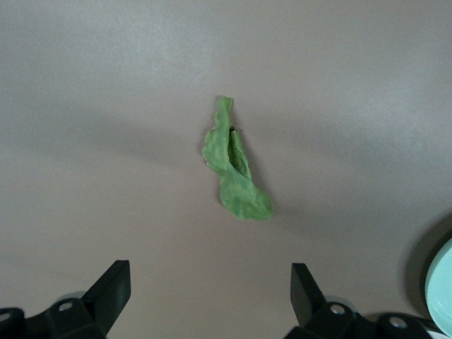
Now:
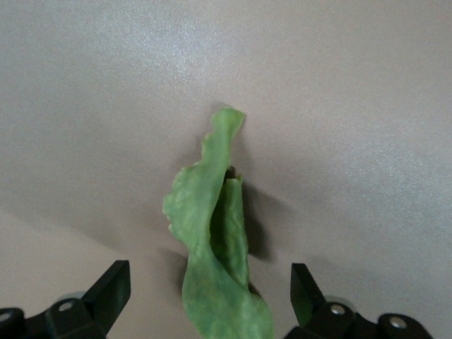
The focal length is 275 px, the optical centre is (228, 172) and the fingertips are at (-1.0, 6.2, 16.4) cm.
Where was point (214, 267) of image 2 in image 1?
[234, 172]
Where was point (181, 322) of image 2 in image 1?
[224, 217]
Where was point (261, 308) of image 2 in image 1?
[261, 190]
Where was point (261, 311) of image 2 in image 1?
[261, 191]
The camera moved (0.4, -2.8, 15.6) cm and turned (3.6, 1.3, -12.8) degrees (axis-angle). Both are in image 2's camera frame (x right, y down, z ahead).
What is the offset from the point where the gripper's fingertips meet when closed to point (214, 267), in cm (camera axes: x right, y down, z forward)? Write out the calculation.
Same point in image 1: (234, 172)
Lens distortion: small
With the camera's turn undone = (234, 172) rotated by (-3.6, -1.3, 12.8) degrees = (226, 190)
Disparity in y = 190 - 267 = -77 px
Pixels from centre = 190 - 172 = 18 px
Depth = (focal length * move down - pixels from centre * move ahead) / disparity = (275 * (-2.8) - 18 * 15.6) / (-77) = (-770 - 280.8) / (-77) = -1050.8 / (-77) = 13.6 cm
Right of the camera = (x - centre x) * depth / focal length = (214 - 228) * 13.6 / 275 = -0.7 cm
Down from the camera = (y - centre y) * depth / focal length = (267 - 172) * 13.6 / 275 = 4.7 cm
Offset = (right, down, depth) - fingertips = (-0.7, 4.7, 13.6) - (-1.0, 6.2, 16.4) = (0.3, -1.5, -2.8) cm
Between the fingers? maybe
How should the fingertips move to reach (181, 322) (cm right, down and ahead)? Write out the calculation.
Same point in image 1: (224, 217)
Lens distortion: small
With the camera's turn undone = (224, 217) rotated by (-3.6, -1.3, 12.8) degrees = (206, 232)
Disparity in y = 232 - 322 = -90 px
Pixels from centre = 232 - 172 = 60 px
Depth = (focal length * move down - pixels from centre * move ahead) / disparity = (275 * (-2.8) - 60 * 15.6) / (-90) = (-770 - 936) / (-90) = -1706 / (-90) = 19.0 cm
Right of the camera = (x - centre x) * depth / focal length = (181 - 228) * 19.0 / 275 = -3.2 cm
Down from the camera = (y - centre y) * depth / focal length = (322 - 172) * 19.0 / 275 = 10.4 cm
Offset = (right, down, depth) - fingertips = (-3.2, 10.4, 19.0) - (-1.0, 6.2, 16.4) = (-2.2, 4.2, 2.6) cm
Between the fingers? no
